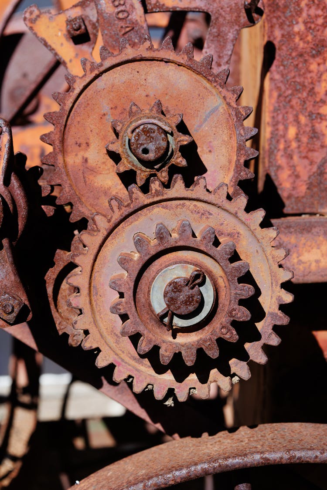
Tell me if the large rusty gear at (107, 265) would slide into a 10 cm opening without touching the sides. Write 1 for yes and 0 for no.
0

Need depth of the large rusty gear at (107, 265) from the camera.
From where the picture was taken, the large rusty gear at (107, 265) is about 69.2 cm away.

